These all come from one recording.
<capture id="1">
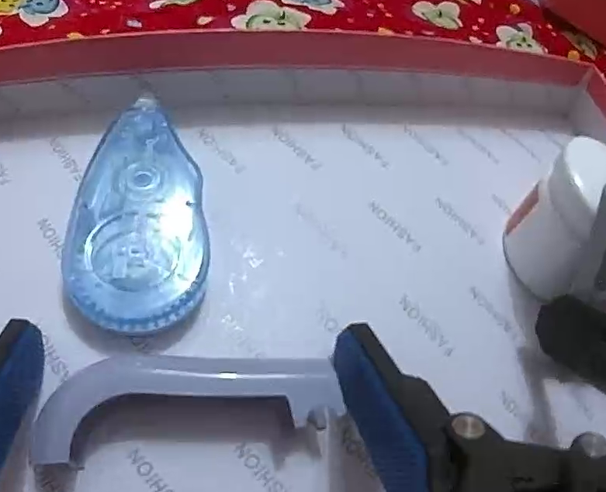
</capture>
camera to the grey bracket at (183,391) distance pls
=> 0.103 m
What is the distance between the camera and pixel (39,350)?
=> 0.104 m
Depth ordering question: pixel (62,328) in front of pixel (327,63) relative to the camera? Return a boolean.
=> True
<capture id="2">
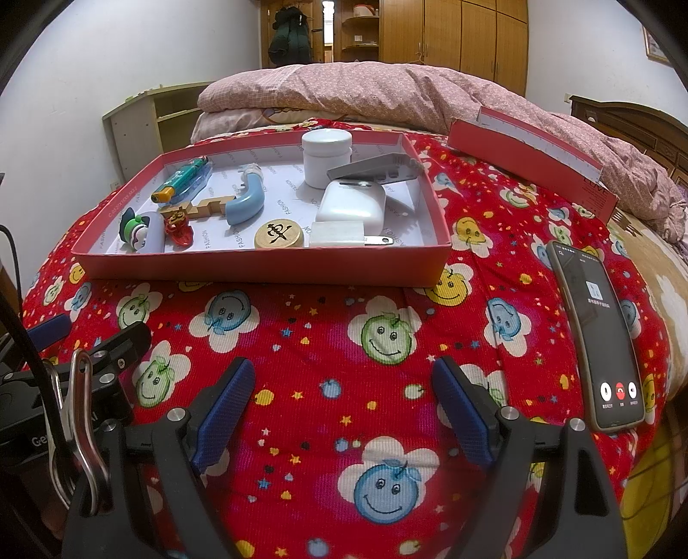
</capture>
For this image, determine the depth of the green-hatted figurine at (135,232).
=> 0.155 m
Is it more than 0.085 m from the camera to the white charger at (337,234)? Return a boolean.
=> True
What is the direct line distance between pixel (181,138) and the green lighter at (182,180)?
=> 1.482 m
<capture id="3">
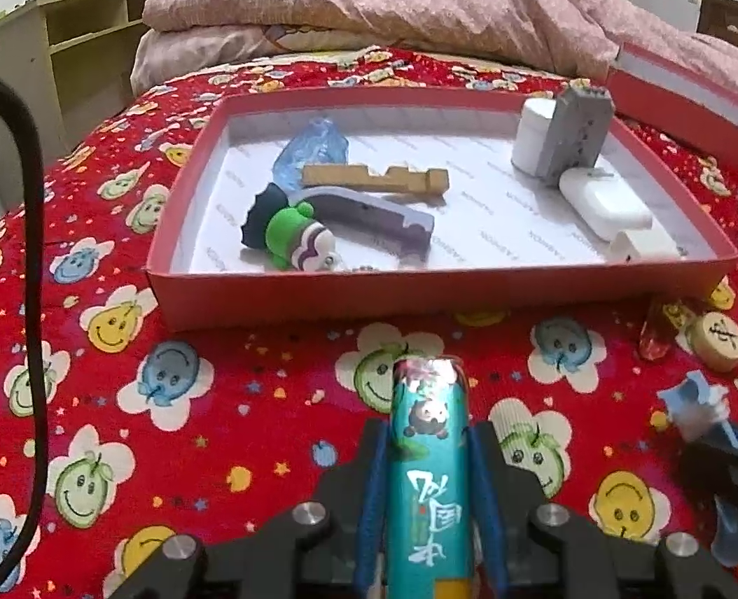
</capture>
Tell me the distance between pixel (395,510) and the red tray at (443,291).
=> 0.083 m
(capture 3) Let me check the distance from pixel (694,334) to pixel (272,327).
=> 0.197 m
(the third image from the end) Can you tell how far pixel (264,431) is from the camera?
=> 0.117 m
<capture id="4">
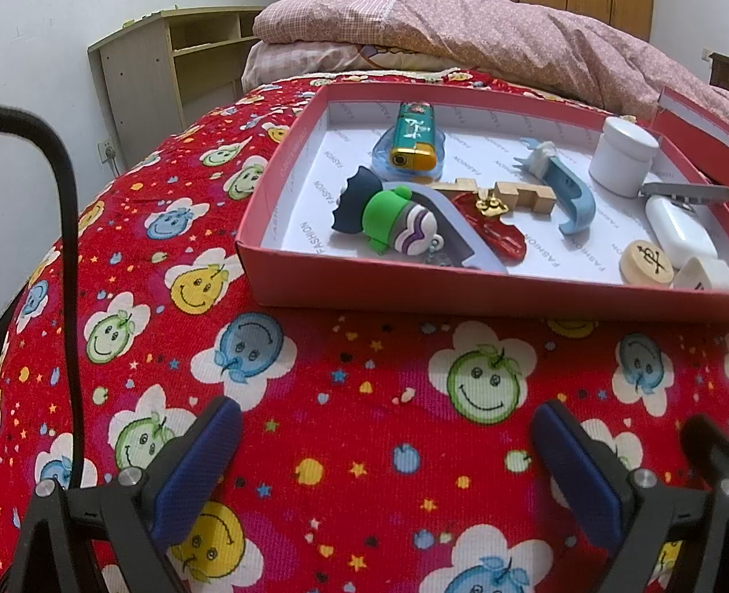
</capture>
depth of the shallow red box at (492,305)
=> 0.119 m
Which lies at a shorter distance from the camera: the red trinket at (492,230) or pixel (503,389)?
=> Pixel (503,389)
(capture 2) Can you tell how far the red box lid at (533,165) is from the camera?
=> 0.266 m
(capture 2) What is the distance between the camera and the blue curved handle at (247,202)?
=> 0.174 m
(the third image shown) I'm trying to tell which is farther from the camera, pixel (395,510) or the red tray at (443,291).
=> The red tray at (443,291)
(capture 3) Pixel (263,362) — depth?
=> 0.159 m
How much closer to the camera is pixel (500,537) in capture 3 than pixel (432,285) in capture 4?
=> 0.041 m
